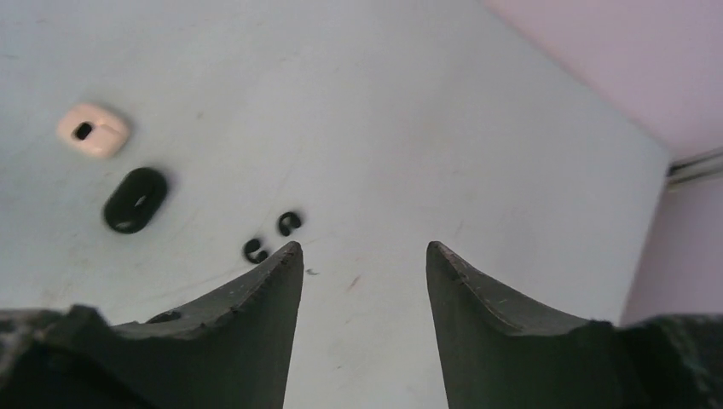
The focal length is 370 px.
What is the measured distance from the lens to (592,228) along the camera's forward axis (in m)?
0.476

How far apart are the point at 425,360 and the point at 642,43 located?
0.473 metres

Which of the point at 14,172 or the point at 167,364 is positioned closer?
the point at 167,364

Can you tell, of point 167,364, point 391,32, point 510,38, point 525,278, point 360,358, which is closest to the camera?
point 167,364

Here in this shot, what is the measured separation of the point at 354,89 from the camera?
1.431ft

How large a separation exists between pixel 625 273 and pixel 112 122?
61.4cm

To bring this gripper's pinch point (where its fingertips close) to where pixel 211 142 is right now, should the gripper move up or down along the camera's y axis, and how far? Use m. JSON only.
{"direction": "up", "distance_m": 0.083}

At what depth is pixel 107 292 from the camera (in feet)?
1.076

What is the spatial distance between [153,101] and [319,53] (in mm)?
190

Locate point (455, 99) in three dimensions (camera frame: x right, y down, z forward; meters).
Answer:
(0.116, -0.135, 0.469)

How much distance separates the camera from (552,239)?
457 mm

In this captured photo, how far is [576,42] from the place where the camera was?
0.501 meters

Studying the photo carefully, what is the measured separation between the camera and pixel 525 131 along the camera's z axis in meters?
0.485

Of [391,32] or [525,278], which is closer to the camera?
[525,278]

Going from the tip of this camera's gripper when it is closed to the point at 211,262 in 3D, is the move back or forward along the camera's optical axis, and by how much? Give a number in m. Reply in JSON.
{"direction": "forward", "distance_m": 0.206}

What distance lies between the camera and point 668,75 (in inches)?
18.66

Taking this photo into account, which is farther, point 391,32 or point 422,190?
point 391,32

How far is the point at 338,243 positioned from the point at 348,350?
0.109 metres

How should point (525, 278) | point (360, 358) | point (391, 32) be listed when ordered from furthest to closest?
point (391, 32)
point (525, 278)
point (360, 358)

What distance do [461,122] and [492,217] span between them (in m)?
0.126

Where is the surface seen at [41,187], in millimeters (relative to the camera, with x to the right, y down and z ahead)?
(-297, -17, 333)

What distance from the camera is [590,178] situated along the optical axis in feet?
1.623

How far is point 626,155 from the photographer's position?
520 mm

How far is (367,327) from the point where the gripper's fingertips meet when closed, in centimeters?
25.3

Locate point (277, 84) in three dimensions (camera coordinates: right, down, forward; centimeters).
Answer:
(-9.8, -13.6, 41.3)

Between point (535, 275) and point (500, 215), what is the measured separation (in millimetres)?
83

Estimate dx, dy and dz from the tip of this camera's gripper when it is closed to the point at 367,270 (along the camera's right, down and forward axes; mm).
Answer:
(3, 52, 242)
